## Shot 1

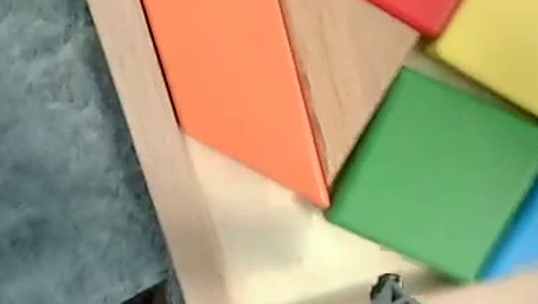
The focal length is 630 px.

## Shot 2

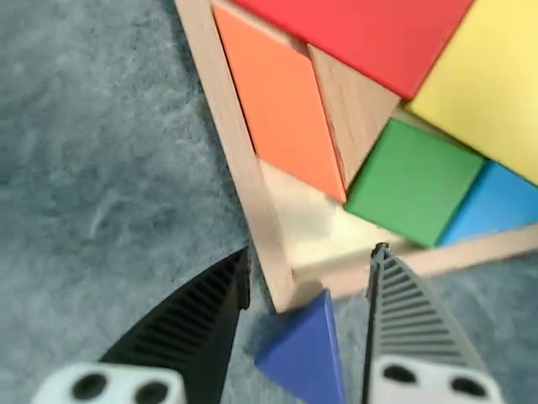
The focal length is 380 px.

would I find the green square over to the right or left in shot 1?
right
